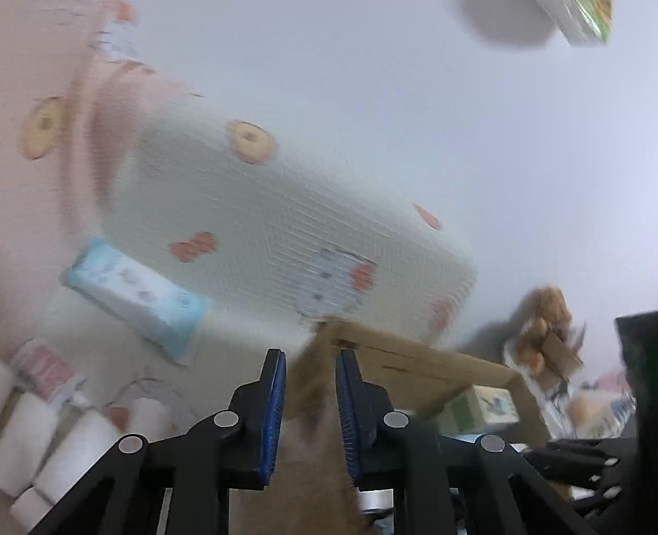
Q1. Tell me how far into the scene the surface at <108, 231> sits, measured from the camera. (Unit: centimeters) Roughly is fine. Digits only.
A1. 34

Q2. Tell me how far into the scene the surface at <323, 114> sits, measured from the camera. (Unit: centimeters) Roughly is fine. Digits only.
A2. 43

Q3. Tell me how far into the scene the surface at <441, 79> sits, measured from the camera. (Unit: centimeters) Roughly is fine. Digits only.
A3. 43

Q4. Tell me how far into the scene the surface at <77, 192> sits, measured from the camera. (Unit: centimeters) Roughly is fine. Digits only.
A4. 29

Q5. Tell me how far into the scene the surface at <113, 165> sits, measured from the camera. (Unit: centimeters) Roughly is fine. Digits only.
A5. 31

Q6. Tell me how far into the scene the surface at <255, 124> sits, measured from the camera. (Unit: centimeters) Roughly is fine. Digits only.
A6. 33

